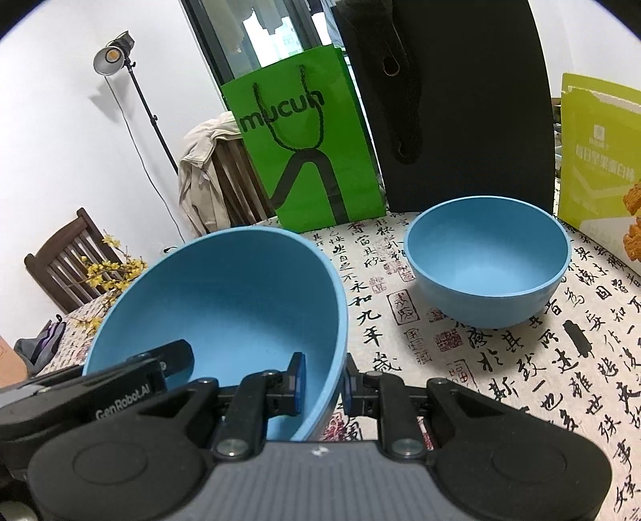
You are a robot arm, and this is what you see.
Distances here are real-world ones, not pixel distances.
The distance of the point at (435, 334) from the point at (355, 479) is about 0.237 m.
The point at (476, 349) appears at a camera distance of 0.232 m.
The distance between the lens and the point at (435, 334) is 0.261 m.
The front-to-back separation from the point at (355, 479) back to the point at (492, 368) is 0.166 m.
Straight-line distance, the point at (476, 349) to the point at (226, 325): 0.204 m.
From the look of it, the point at (226, 325) is 0.185 m from the camera.
The point at (400, 204) sits 0.441 m from the camera.
